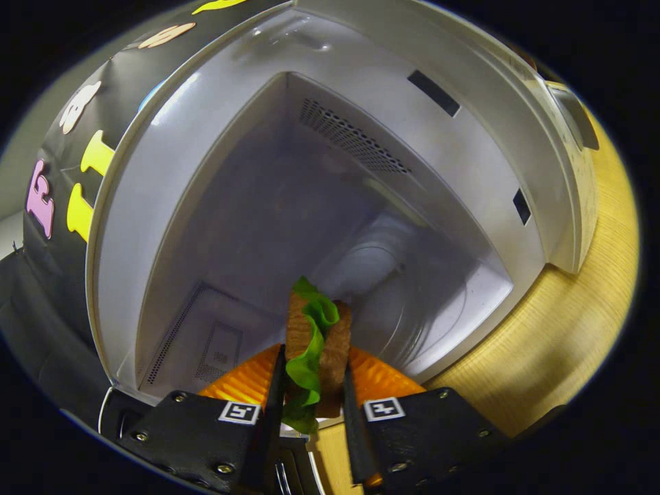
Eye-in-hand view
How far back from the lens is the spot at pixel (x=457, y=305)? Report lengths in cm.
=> 13.5 centimeters.
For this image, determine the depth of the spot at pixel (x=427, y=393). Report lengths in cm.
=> 6.3 centimeters.
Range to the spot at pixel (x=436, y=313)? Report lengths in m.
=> 0.148 meters.
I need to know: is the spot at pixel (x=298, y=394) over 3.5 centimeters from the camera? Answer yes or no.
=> Yes.
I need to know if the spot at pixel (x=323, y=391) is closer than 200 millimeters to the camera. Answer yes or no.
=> Yes.
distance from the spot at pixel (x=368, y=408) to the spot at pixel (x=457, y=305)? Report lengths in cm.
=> 11.0 centimeters.
